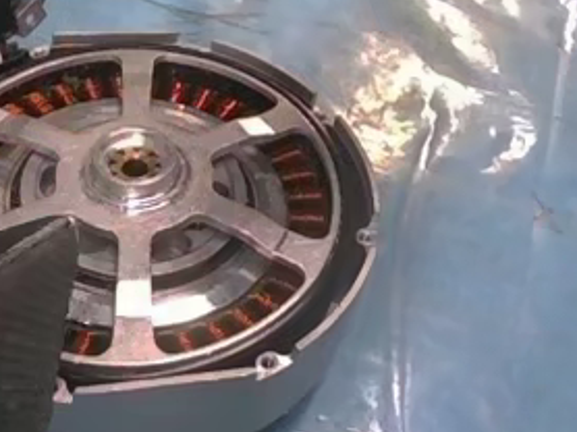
Measured from the camera, the farther of the spot at pixel 46,320 and the spot at pixel 200,260 is the spot at pixel 200,260.
Of the round silver-grey motor housing located at 204,399 and the spot at pixel 544,217, the camera is farther from the spot at pixel 544,217.
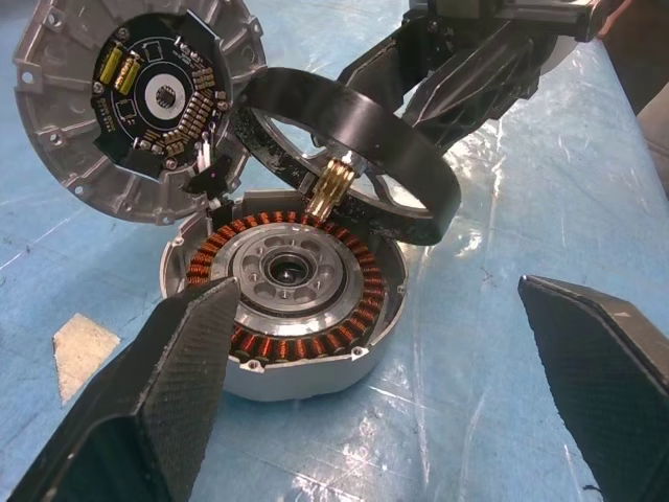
Measured from the camera, the farther of the spot at pixel 200,198 and the lid located at 137,99 is the spot at pixel 200,198.
Of the spot at pixel 227,436 and the spot at pixel 221,379, the camera is farther from the spot at pixel 227,436.
